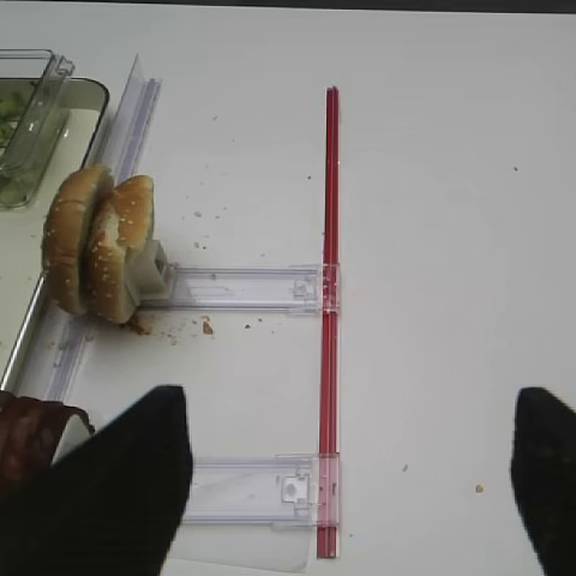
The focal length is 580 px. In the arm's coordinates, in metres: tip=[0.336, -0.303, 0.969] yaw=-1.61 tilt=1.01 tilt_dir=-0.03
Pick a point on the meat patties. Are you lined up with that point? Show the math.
Meat patties: pixel (7, 438)
Spot straight below the gripper: below the picture
Error right in the picture ≈ -0.159 m
Error up in the picture ≈ 0.054 m
Picture right, in the arm's axes = (cos(yaw), sin(yaw)) = (cos(-1.61), sin(-1.61)) = (-0.039, -0.999)
Picture up, in the arm's axes = (-sin(yaw), cos(yaw)) = (0.999, -0.039)
Move = error right · picture right + error up · picture up = -0.159 · (-0.039, -0.999) + 0.054 · (0.999, -0.039) = (0.060, 0.157) m
New position = tip + move = (0.336, -0.303) + (0.060, 0.157) = (0.396, -0.146) m
Distance to move = √(0.060² + 0.157²) = 0.168 m
Lined up (within 0.02 m)? 0.168 ≥ 0.02, so no
